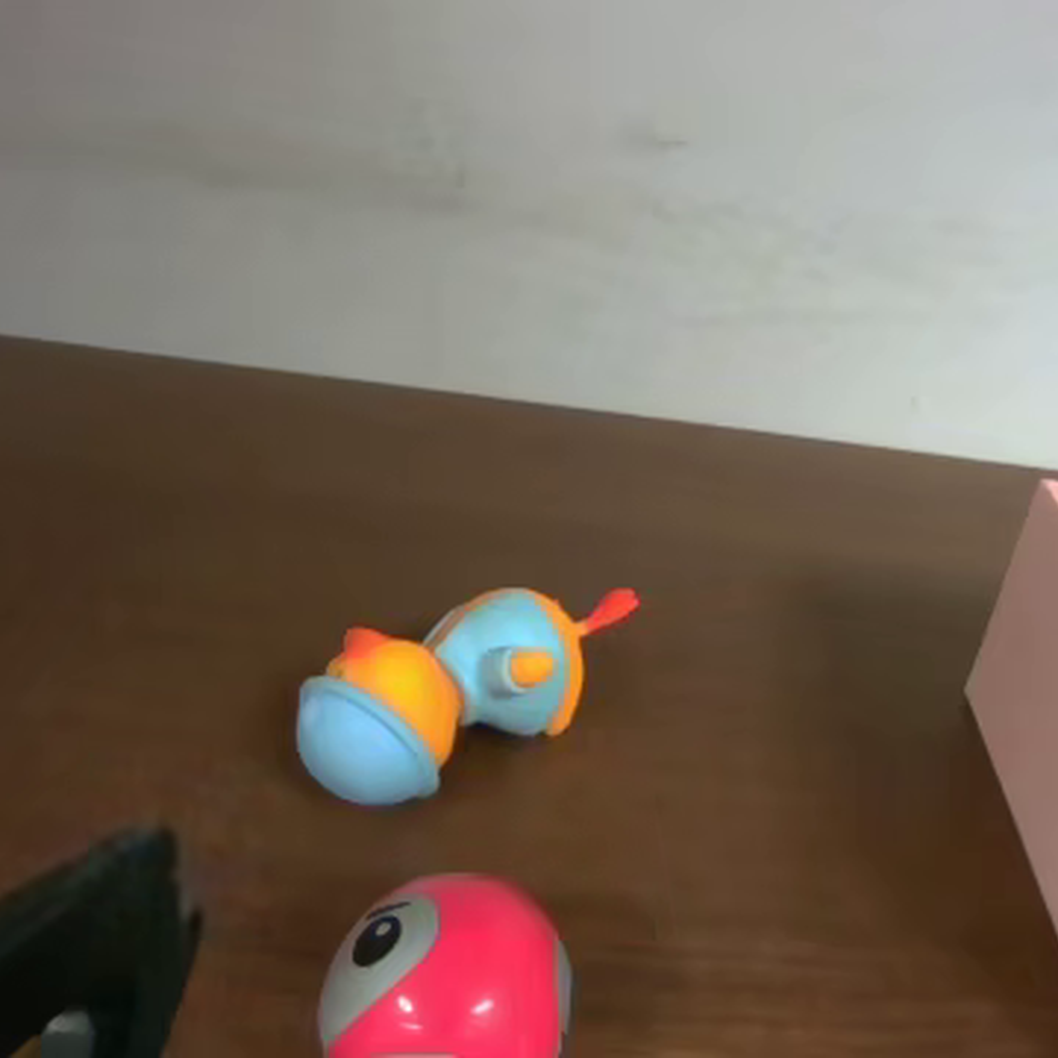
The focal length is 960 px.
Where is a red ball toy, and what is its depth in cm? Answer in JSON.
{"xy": [445, 971], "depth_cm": 21.2}
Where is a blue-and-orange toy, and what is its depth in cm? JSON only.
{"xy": [442, 686], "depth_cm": 32.0}
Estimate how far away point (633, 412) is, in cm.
63.3
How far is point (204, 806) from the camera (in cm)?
31.2
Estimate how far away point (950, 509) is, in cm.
56.3
